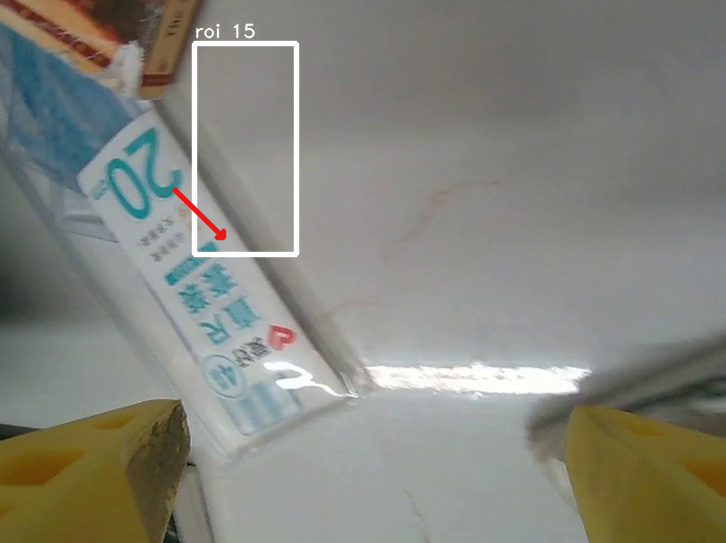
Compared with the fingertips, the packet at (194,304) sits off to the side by 75 mm to the left.
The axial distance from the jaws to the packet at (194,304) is 94 mm.
